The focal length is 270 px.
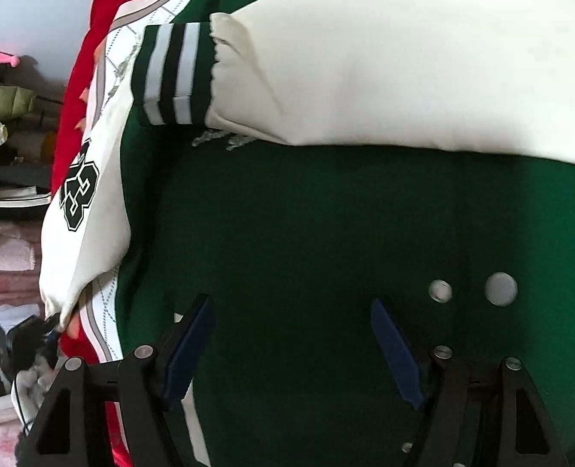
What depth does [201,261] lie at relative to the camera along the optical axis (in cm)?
14.9

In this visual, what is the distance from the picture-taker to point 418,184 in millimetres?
105

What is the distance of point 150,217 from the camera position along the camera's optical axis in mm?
166

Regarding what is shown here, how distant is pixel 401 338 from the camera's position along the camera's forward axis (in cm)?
8.3

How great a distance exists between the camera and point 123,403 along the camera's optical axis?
0.05 meters

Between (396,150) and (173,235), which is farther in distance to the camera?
(173,235)

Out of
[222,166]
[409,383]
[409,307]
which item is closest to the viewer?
[409,383]

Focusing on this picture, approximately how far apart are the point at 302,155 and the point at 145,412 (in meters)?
0.12

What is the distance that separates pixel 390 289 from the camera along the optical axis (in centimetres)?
10.9

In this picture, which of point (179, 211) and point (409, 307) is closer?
point (409, 307)

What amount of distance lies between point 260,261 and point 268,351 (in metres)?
0.05

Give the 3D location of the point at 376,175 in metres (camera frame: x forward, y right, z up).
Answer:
(0.113, 0.041, 0.026)

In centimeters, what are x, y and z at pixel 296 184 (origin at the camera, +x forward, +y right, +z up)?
(12.9, 0.5, 2.4)

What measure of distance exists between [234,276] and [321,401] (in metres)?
0.08

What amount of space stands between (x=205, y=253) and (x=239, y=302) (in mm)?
35

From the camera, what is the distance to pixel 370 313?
11.2 cm

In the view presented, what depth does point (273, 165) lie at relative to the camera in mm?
133

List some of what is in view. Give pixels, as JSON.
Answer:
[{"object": "green varsity jacket", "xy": [336, 247]}]
